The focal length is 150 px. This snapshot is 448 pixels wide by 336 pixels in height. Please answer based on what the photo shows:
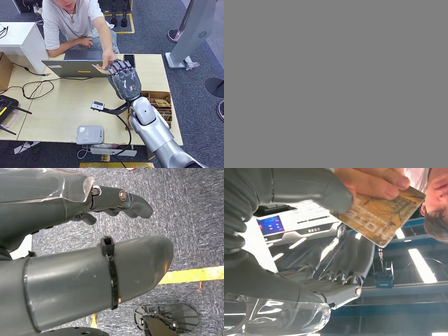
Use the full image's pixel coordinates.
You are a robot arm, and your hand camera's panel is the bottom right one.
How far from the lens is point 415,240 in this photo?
406.0 centimetres

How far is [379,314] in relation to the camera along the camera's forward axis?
82.60 inches

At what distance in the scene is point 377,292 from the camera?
2.45 metres

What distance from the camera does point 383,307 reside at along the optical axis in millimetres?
2079

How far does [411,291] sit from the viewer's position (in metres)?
2.26

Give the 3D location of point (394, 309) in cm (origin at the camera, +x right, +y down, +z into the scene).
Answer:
(81.3, 79.8, 202.7)

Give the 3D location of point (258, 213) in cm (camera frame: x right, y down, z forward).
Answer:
(-55.4, -27.9, 113.0)

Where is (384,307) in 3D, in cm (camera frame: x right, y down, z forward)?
(68.4, 78.8, 207.7)

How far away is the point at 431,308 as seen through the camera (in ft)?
6.09

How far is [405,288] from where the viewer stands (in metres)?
2.28

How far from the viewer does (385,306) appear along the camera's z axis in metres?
2.07

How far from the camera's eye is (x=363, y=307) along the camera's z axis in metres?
2.18
